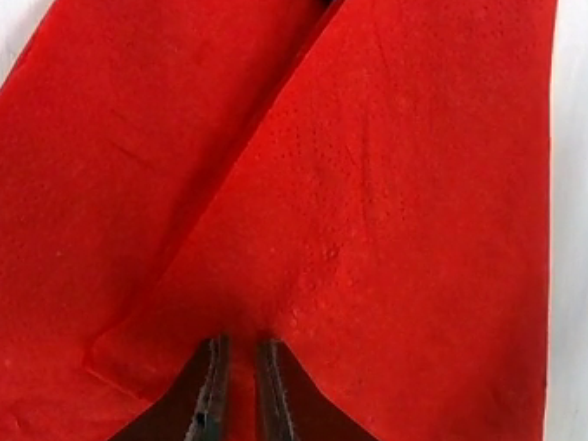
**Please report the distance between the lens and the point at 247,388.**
0.15 m

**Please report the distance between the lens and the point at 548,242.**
0.16 m

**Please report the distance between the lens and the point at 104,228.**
0.13 m

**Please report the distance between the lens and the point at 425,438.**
0.17 m

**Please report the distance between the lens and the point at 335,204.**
0.14 m

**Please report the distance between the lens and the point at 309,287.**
0.15 m

